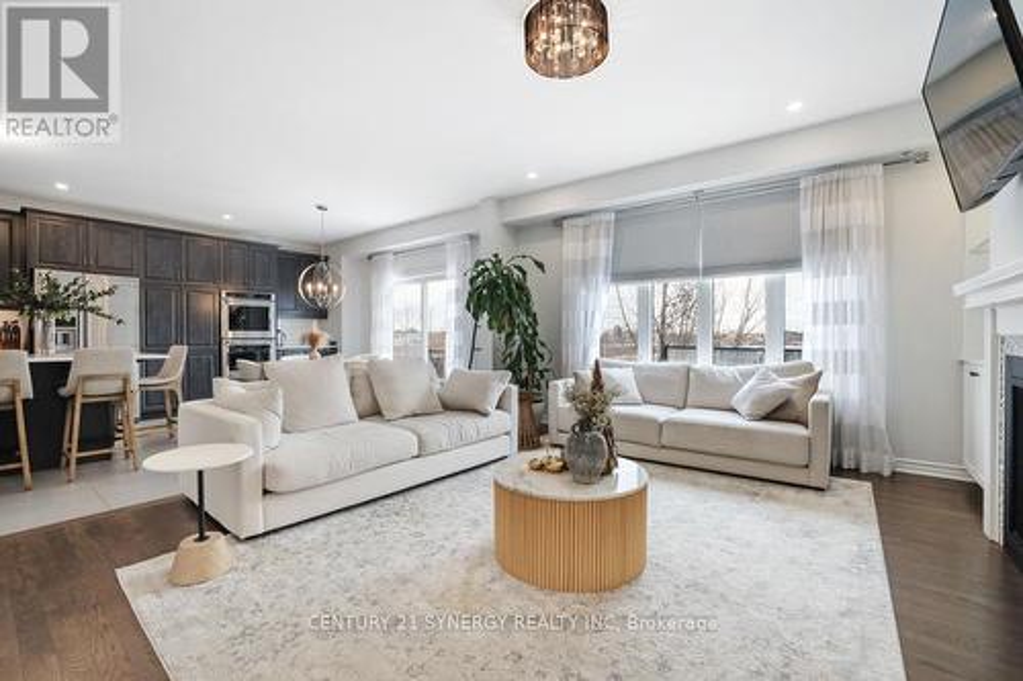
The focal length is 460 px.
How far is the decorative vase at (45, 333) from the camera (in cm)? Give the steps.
Edge pixels: (44, 316), (44, 355)
True size ~ 37.8 cm
Apparent size = 355 - 316 = 39 px
Depth = focal length * true size / apparent size = 460 * 37.8 / 39 = 445.8 cm
